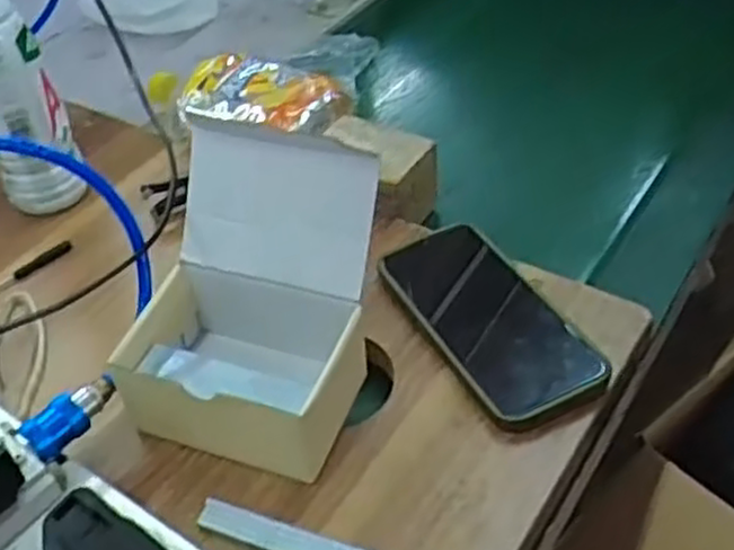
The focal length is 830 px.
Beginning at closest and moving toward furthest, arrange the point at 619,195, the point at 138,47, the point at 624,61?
the point at 619,195 < the point at 624,61 < the point at 138,47

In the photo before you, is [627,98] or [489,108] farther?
[489,108]

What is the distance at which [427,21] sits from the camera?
39.66 inches

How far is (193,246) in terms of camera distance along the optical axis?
50.9 cm

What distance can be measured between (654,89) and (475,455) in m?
0.455

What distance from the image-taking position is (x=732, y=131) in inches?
27.68

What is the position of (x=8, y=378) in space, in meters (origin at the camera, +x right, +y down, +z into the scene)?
(-0.236, 0.068, 0.540)

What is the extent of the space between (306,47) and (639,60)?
0.332 metres

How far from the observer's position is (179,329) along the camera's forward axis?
0.524 metres

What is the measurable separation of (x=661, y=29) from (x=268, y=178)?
536 mm

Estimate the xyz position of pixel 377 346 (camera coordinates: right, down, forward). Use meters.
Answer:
(0.006, 0.046, 0.534)

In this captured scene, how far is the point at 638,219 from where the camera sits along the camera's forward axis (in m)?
0.678

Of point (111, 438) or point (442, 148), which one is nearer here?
point (111, 438)

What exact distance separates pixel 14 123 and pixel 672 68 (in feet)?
1.891

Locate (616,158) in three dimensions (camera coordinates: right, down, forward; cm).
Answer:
(22.2, -10.4, 75.3)

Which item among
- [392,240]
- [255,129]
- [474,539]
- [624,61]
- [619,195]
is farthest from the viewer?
[624,61]

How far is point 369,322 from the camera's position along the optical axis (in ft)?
1.810

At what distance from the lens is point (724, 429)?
68.7 centimetres

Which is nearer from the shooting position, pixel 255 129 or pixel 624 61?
pixel 255 129

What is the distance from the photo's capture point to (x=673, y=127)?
0.731 meters

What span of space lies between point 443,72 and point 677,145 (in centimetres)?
32.7

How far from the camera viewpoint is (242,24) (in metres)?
0.944

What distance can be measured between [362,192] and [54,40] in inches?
25.53
